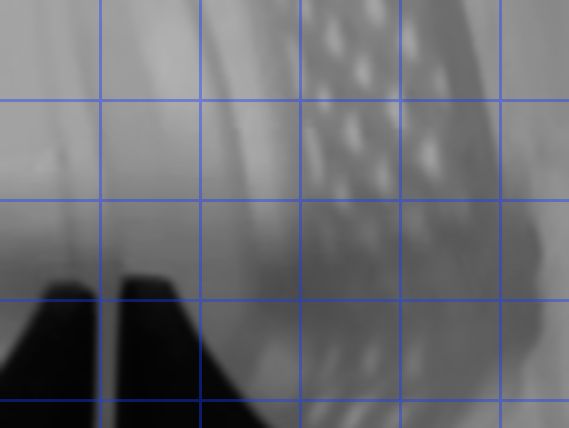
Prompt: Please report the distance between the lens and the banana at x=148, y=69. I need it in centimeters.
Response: 30.2

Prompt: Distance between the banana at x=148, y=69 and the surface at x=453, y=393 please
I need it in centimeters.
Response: 14.4

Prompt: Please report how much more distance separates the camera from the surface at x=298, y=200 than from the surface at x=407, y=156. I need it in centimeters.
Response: 4.4

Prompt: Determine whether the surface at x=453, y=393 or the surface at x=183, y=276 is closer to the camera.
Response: surface at x=453, y=393

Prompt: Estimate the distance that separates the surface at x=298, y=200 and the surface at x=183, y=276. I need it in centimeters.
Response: 3.8

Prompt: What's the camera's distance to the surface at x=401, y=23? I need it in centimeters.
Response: 24.9

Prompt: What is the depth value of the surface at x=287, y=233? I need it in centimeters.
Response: 29.6

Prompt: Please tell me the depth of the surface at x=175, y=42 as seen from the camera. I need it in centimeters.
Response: 30.5

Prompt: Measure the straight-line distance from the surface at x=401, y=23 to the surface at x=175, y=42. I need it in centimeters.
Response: 8.2

